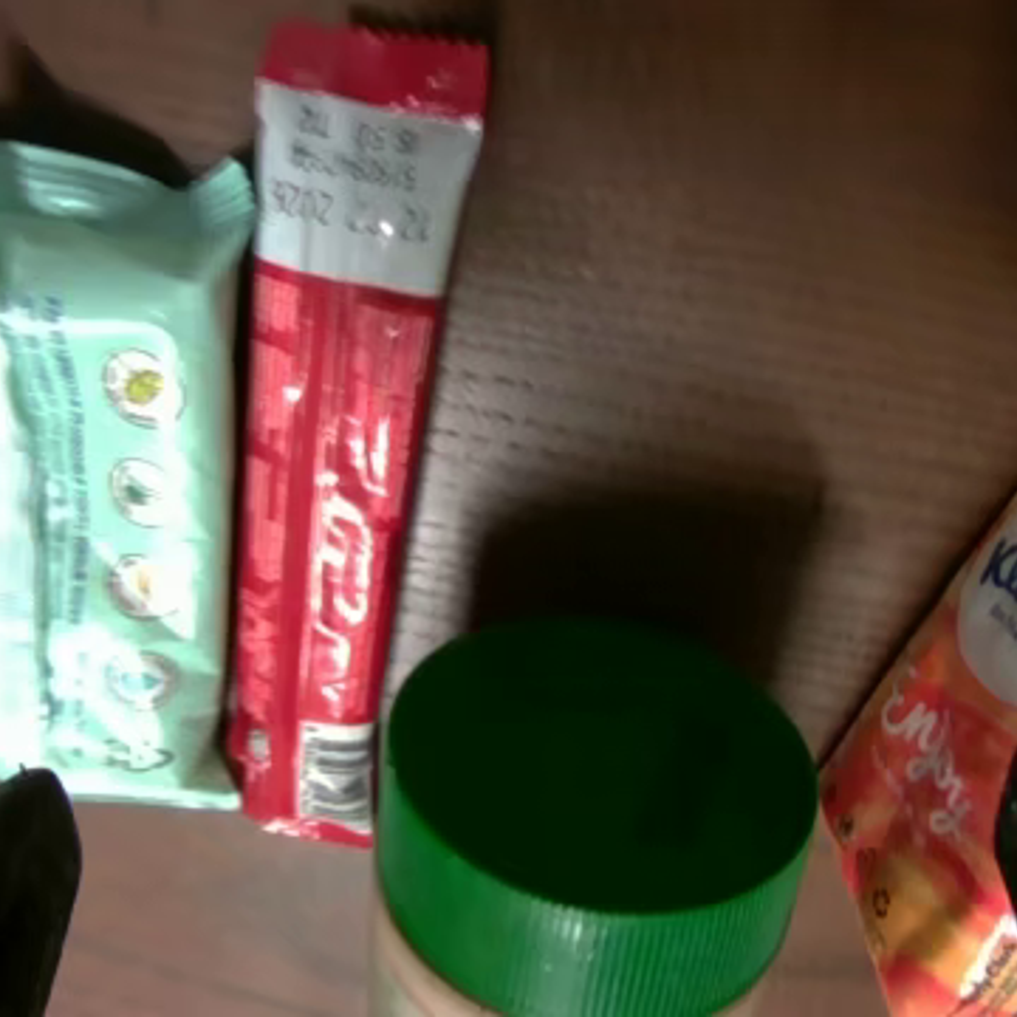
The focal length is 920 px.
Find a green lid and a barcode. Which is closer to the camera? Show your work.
Green lid: at (597, 766), depth ≈ 13.3 cm
Barcode: at (334, 744), depth ≈ 17.4 cm
Comparison: 13.3 < 17.4
Closer: green lid
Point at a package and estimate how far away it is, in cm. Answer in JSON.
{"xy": [371, 97], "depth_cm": 12.7}
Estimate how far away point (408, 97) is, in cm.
12.7
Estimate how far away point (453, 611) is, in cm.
17.3
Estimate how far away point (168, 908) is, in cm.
21.6
